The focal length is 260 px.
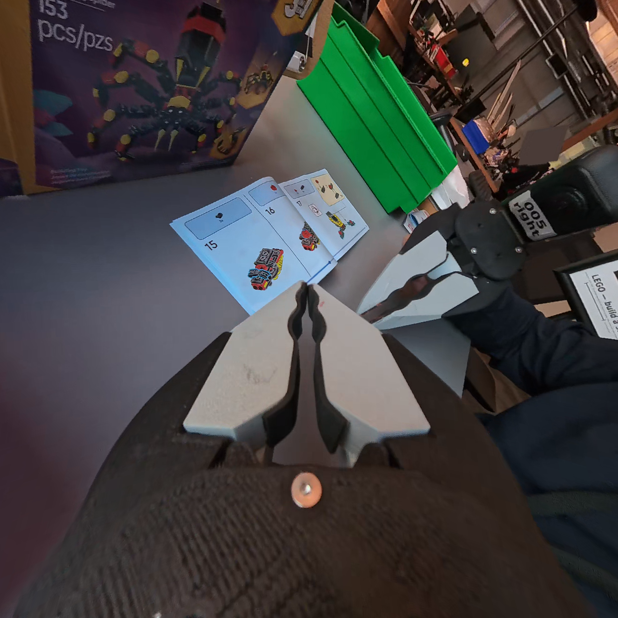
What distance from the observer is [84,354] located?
12.7cm

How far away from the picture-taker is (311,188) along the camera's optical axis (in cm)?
32.2

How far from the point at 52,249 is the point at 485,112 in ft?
17.663

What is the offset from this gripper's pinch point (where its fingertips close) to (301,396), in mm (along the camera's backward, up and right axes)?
(-43, -81, -6)

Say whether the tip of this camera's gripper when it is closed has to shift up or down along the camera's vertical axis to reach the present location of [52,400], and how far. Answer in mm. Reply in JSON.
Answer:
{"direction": "down", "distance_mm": 55}

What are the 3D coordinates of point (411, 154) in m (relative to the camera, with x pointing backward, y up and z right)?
(-0.384, 0.229, 0.151)

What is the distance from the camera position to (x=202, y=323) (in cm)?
17.1

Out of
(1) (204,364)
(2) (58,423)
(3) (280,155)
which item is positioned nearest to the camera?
(1) (204,364)

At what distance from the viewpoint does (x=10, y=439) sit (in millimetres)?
103

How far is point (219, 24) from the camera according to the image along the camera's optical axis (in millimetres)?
127

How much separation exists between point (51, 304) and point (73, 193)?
7.2cm

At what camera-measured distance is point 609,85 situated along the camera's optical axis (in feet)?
13.938

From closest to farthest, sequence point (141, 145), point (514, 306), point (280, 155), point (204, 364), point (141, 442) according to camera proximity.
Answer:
1. point (141, 442)
2. point (204, 364)
3. point (141, 145)
4. point (280, 155)
5. point (514, 306)

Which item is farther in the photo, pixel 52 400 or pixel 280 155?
pixel 280 155

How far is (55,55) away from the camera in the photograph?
9.7cm

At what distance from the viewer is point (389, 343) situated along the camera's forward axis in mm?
91

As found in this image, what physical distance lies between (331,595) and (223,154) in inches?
10.38

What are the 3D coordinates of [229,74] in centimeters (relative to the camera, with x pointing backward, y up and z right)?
(-15.5, 14.1, -4.8)

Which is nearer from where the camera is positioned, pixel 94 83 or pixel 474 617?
pixel 474 617

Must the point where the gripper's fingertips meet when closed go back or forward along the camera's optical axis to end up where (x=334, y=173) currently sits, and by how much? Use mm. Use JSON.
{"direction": "forward", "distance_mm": 233}

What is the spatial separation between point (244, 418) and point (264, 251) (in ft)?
0.545

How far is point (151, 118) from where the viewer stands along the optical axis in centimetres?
14.6

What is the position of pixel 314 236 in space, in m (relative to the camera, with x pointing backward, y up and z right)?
(-0.251, 0.071, 0.005)

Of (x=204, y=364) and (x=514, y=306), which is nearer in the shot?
(x=204, y=364)

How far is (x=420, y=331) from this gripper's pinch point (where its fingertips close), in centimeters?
26.3

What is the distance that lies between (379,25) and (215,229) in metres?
3.485

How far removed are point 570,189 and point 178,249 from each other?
0.847ft
